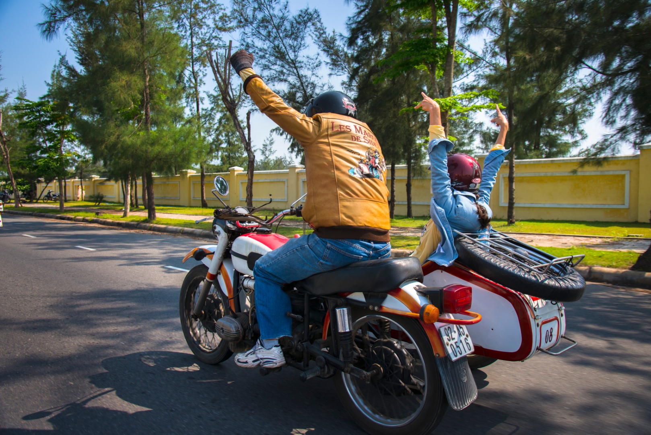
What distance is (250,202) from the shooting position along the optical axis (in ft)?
51.3

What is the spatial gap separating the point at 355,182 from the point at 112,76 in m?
18.0

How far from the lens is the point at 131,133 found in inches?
709

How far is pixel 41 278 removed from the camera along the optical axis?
22.5ft

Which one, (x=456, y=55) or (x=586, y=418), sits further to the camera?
(x=456, y=55)

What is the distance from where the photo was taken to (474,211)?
3.03m

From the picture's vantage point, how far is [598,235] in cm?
1116

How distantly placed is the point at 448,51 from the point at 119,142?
13.1m

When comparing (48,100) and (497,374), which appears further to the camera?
(48,100)

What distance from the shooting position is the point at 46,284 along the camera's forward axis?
6.41 meters

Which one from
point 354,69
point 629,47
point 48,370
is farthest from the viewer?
point 354,69

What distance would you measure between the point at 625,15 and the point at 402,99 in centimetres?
1145

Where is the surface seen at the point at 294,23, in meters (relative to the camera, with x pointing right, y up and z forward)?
(-1.20, 7.58, 17.39)

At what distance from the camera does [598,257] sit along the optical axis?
25.3 ft

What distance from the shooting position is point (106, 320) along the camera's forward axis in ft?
15.5

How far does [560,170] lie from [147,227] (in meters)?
14.8

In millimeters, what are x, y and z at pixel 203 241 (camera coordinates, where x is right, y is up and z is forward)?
(-3167, -631, 11555)

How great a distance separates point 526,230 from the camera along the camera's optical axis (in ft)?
41.0

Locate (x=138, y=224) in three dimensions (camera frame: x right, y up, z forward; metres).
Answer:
(-6.90, -0.27, 16.45)

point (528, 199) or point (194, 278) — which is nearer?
point (194, 278)

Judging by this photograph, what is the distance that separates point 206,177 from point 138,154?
10.6m

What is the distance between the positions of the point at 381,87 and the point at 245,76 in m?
15.7

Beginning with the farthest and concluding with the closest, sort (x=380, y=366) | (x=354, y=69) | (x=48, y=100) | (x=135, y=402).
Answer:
(x=48, y=100), (x=354, y=69), (x=135, y=402), (x=380, y=366)
